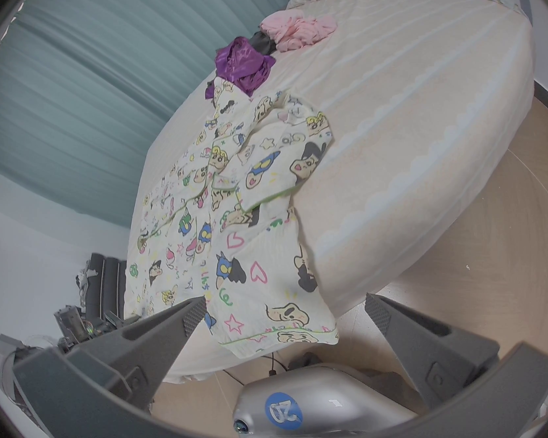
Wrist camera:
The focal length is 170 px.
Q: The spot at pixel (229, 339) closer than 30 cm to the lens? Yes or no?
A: yes
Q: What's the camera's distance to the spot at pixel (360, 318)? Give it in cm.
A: 44.8 cm
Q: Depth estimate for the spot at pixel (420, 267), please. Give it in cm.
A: 38.9 cm
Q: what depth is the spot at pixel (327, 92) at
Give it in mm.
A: 214 mm
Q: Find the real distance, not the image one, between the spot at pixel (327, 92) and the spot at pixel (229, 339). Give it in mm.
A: 371 mm
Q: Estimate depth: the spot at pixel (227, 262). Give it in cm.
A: 19.4 cm
